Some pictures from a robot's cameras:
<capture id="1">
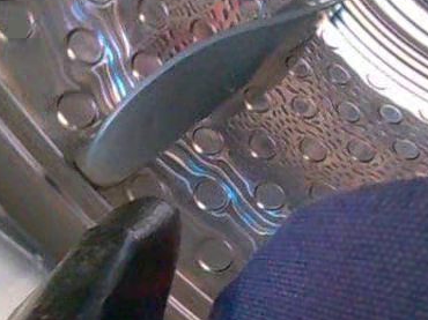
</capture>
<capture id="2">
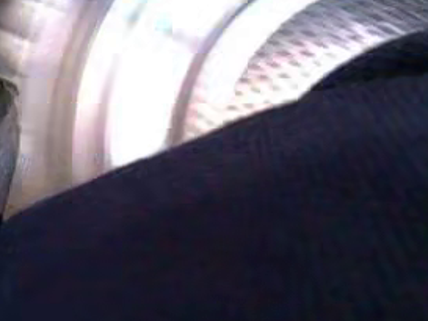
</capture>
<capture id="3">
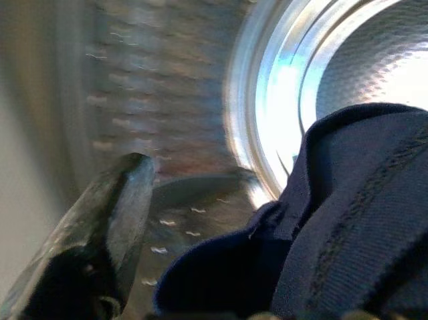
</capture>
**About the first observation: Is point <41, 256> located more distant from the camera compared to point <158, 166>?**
No

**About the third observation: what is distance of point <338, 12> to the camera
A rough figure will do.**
44 centimeters

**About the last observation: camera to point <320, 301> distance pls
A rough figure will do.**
6 centimeters

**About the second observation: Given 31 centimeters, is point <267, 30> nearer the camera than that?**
No

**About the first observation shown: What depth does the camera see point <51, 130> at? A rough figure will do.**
25 centimeters

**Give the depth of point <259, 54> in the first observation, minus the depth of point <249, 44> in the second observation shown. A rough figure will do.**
-15 centimeters

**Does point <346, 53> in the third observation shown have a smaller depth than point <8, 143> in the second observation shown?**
No

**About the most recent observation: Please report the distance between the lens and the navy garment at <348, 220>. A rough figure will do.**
6 centimeters

